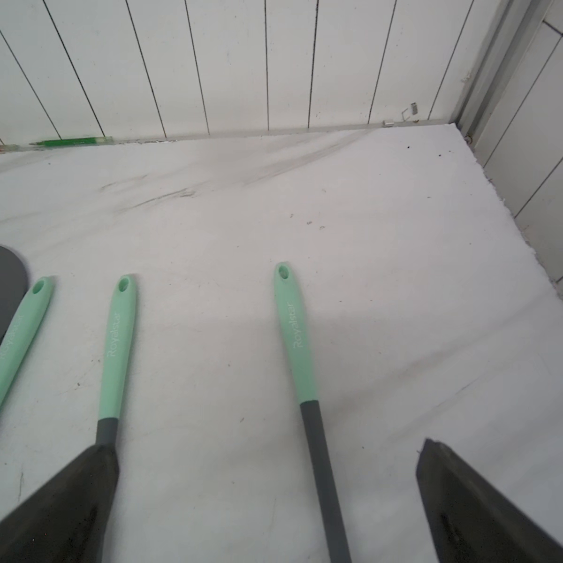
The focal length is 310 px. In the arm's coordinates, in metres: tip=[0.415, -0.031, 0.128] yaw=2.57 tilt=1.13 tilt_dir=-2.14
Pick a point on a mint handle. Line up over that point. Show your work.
Mint handle: pixel (295, 336)
Spot straight below the gripper: (270, 502)
Gap right in the picture ≈ 0.019 m
Gap up in the picture ≈ 0.093 m
Picture right, in the arm's axes = (cos(yaw), sin(yaw)) = (cos(2.57), sin(2.57)) = (-0.841, 0.541)
Picture up, in the arm's axes = (-sin(yaw), cos(yaw)) = (-0.541, -0.841)
Move = gap right × picture right + gap up × picture up = 0.019 × (-0.841, 0.541) + 0.093 × (-0.541, -0.841) = (-0.066, -0.068) m
Target = tip + move = (0.415, -0.031) + (-0.066, -0.068) = (0.349, -0.099) m
Distance to move = √((-0.066)² + (-0.068)²) = 0.095 m
Lined up to begin with (within 0.02 m)? 0.095 ≥ 0.02, so no
